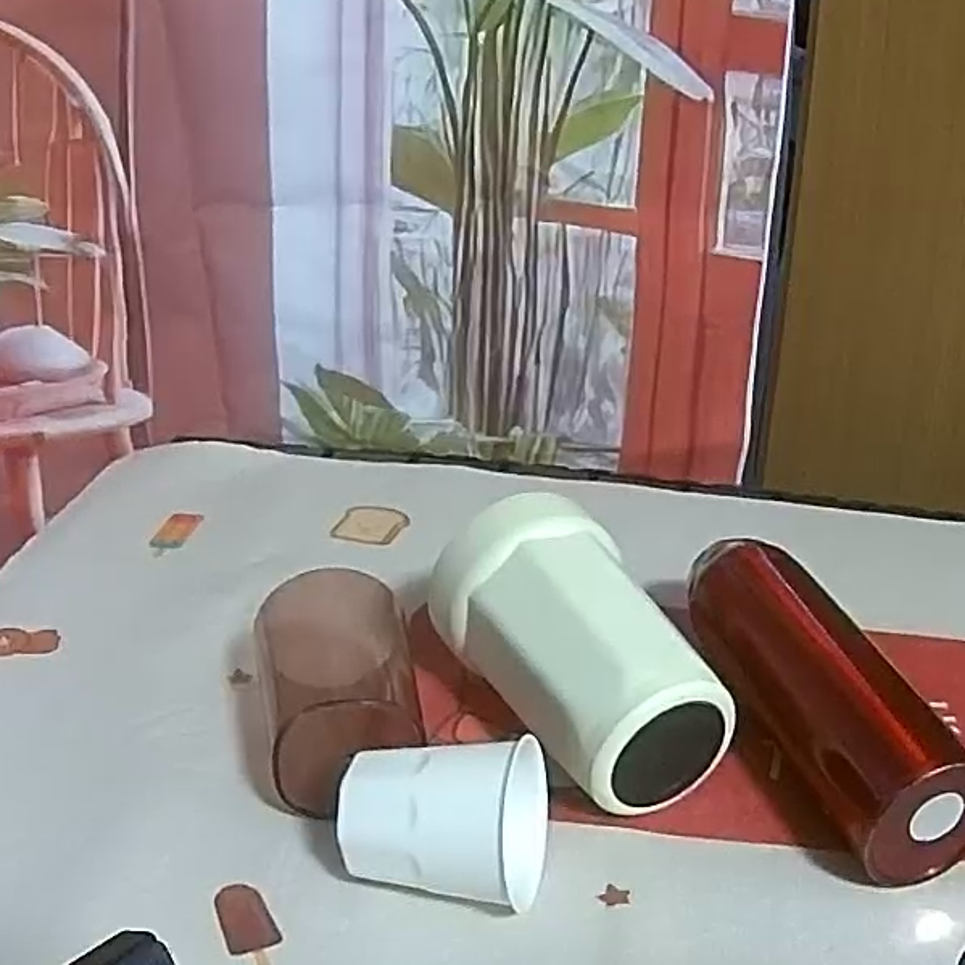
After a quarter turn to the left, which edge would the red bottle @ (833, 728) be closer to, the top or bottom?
top
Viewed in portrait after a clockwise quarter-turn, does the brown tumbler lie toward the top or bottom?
top
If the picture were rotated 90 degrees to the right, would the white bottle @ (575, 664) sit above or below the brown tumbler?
below
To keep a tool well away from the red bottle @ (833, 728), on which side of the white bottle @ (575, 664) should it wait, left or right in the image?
left
